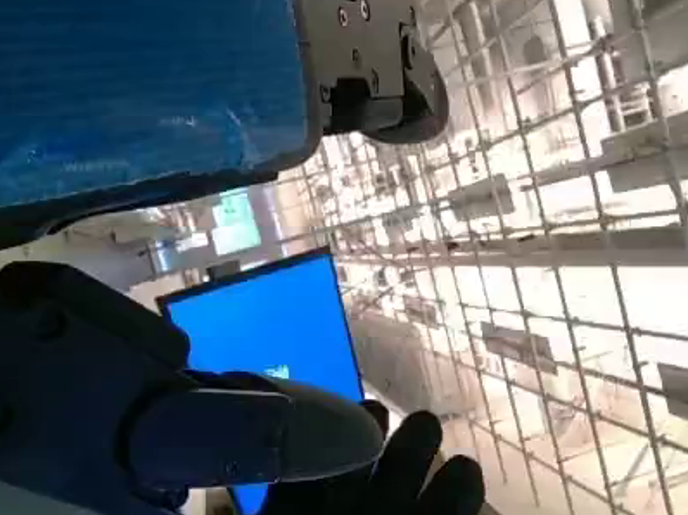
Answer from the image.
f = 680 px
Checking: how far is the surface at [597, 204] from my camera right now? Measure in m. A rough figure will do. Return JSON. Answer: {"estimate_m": 3.7}
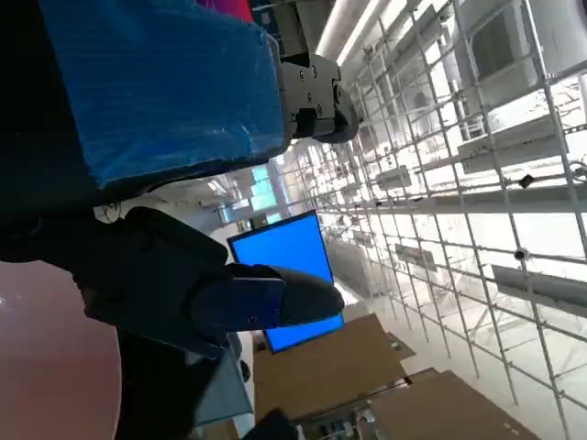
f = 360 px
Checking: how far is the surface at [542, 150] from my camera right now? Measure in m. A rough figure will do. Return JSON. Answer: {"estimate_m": 2.6}
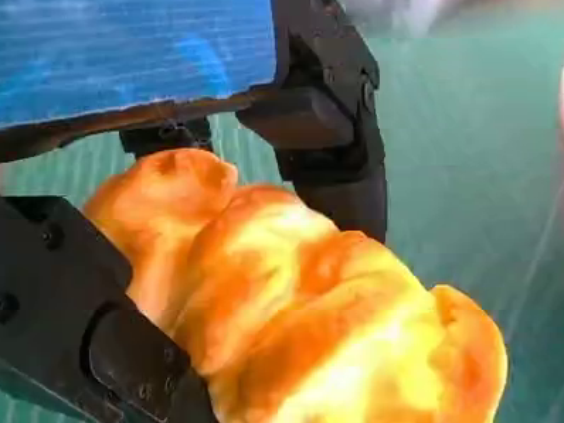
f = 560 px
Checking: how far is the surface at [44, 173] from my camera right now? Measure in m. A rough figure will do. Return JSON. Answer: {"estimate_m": 0.3}
